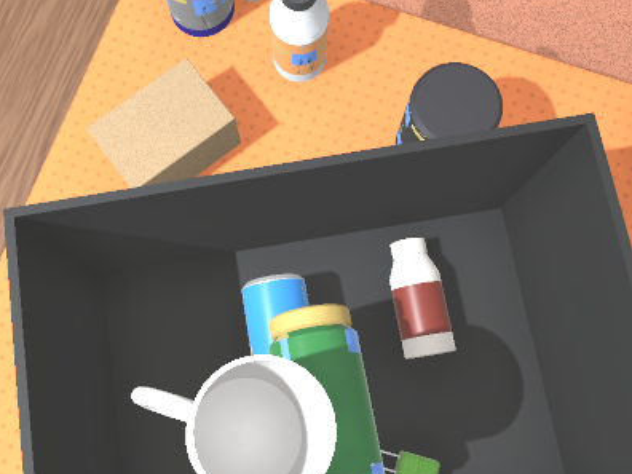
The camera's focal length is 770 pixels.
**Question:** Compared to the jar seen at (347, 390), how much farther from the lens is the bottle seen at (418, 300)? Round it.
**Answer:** The front-to-back separation from the jar seen at (347, 390) back to the bottle seen at (418, 300) is 11 cm.

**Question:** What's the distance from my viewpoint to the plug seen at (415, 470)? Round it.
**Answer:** By my estimate, the plug seen at (415, 470) is 63 cm from the camera.

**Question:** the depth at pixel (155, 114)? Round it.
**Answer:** In camera coordinates, pixel (155, 114) has a depth of 65 cm.

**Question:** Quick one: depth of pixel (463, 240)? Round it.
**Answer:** The depth of pixel (463, 240) is 70 cm.

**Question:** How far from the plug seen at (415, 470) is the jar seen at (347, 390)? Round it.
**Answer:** The plug seen at (415, 470) lies at a distance from the jar seen at (347, 390) of about 14 cm.

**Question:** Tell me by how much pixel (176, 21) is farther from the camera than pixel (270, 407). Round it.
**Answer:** Pixel (176, 21) is more remote from the camera than pixel (270, 407) by 20 cm.

